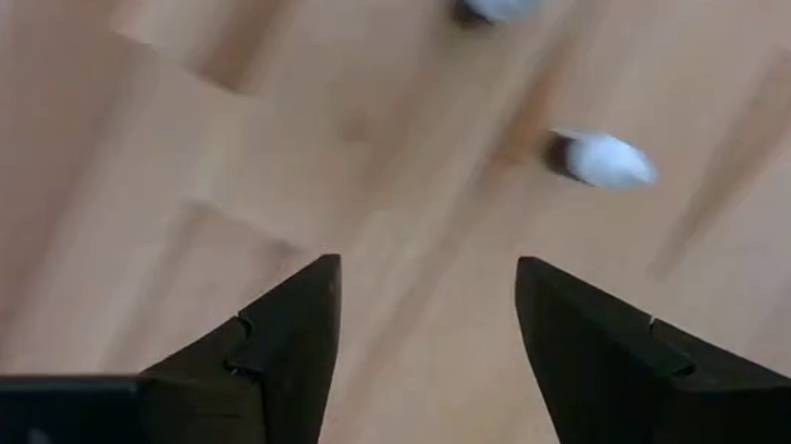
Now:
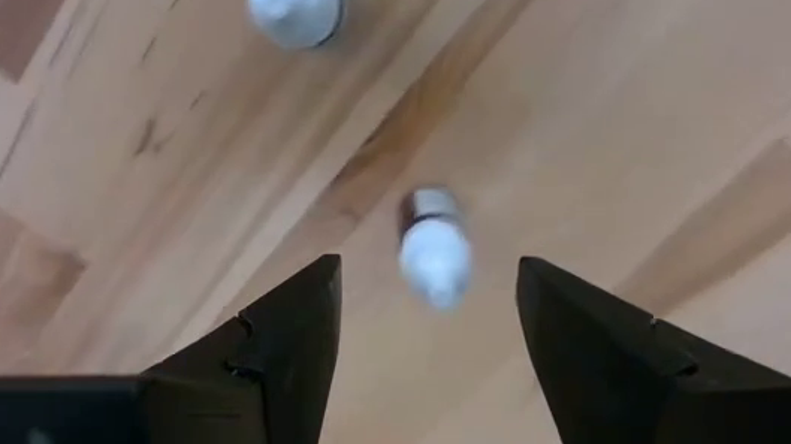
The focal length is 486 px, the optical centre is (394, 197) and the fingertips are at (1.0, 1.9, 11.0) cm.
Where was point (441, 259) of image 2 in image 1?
[623, 152]
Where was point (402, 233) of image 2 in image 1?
[555, 158]
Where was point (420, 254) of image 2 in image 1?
[607, 155]
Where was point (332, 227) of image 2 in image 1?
[493, 170]
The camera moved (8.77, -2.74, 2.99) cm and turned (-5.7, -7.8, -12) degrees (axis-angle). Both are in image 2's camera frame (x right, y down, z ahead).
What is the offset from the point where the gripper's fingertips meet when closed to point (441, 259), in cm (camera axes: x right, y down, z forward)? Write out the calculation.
Same point in image 1: (623, 152)
Lens distortion: small
Without the rotation = (623, 152) rotated by (5.7, 7.8, 12) degrees = (723, 158)
Disparity in x = 723 - 441 = 282 px
Pixels from centre = 723 - 394 = 329 px
Depth = (focal length * move right - pixels from centre * move ahead) / disparity = (486 * 8.77 - 329 * 2.99) / 282 = (4262.22 - 983.71) / 282 = 3278.51 / 282 = 11.6 cm
Right of the camera = (x - centre x) * depth / focal length = (441 - 394) * 11.6 / 486 = 1.1 cm
Down from the camera = (y - centre y) * depth / focal length = (259 - 197) * 11.6 / 486 = 1.5 cm
Offset = (right, down, depth) - fingertips = (1.1, 1.5, 11.6) - (1.0, 1.9, 11.0) = (0.1, -0.4, 0.6) cm
Would closing now pinch that exact spot? maybe
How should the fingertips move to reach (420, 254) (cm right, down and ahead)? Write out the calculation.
Same point in image 1: (607, 155)
Lens distortion: small
Without the rotation = (607, 155) rotated by (5.7, 7.8, 12) degrees = (703, 158)
Disparity in x = 703 - 420 = 283 px
Pixels from centre = 703 - 394 = 309 px
Depth = (focal length * move right - pixels from centre * move ahead) / disparity = (486 * 8.77 - 309 * 2.99) / 283 = (4262.22 - 923.91) / 283 = 3338.31 / 283 = 11.8 cm
Right of the camera = (x - centre x) * depth / focal length = (420 - 394) * 11.8 / 486 = 0.6 cm
Down from the camera = (y - centre y) * depth / focal length = (254 - 197) * 11.8 / 486 = 1.4 cm
Offset = (right, down, depth) - fingertips = (0.6, 1.4, 11.8) - (1.0, 1.9, 11.0) = (-0.4, -0.5, 0.8) cm
Would closing now pinch that exact spot? maybe
